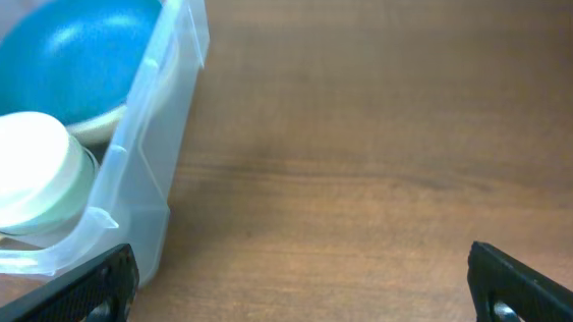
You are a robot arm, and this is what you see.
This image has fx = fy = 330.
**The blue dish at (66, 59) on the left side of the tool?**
yes

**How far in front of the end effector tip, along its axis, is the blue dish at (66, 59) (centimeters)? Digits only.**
33.8

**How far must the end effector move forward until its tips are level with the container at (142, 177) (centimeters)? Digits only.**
15.4

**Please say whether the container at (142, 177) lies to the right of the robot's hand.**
no

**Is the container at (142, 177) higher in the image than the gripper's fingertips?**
yes

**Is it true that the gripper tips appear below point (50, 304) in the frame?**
no

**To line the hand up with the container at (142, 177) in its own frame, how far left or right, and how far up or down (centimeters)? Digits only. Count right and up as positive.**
(-12.2, -6.4)

